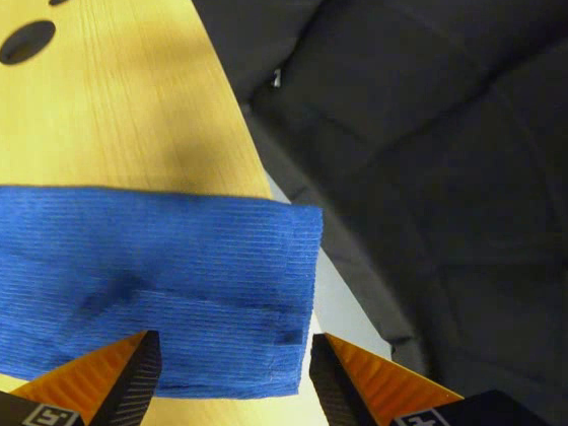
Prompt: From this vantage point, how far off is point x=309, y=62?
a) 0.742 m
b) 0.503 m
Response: b) 0.503 m

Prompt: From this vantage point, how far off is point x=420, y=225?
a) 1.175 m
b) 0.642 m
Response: b) 0.642 m

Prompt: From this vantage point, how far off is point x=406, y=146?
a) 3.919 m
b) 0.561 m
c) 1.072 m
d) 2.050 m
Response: b) 0.561 m

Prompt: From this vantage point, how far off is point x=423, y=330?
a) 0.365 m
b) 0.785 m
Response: b) 0.785 m

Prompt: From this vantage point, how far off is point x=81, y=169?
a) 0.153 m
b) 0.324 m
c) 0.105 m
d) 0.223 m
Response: a) 0.153 m

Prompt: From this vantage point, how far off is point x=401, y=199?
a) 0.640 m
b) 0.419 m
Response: a) 0.640 m

